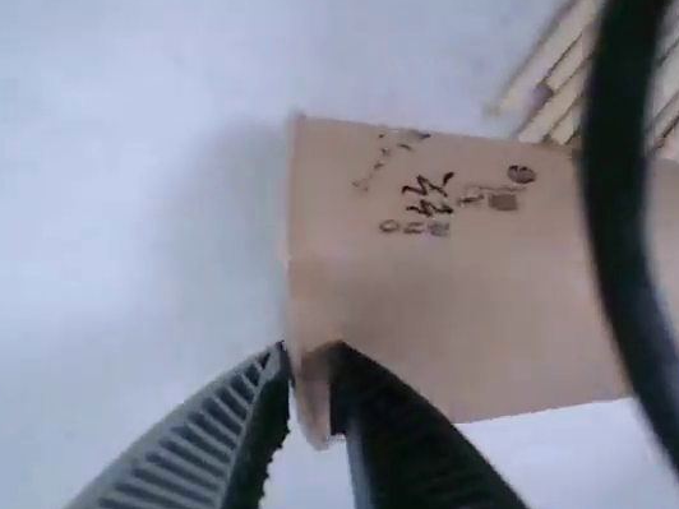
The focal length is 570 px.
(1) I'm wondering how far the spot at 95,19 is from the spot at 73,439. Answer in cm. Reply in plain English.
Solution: The spot at 95,19 lies at a distance from the spot at 73,439 of about 12.3 centimeters.
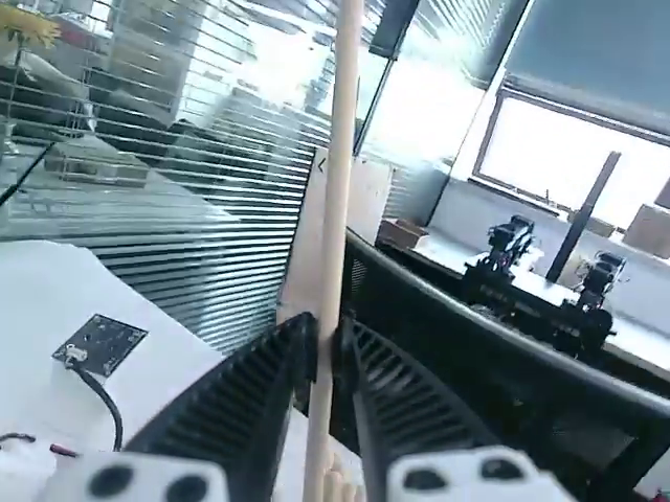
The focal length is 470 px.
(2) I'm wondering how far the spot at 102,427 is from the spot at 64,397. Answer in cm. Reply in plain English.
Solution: The spot at 102,427 lies at a distance from the spot at 64,397 of about 5.4 centimeters.
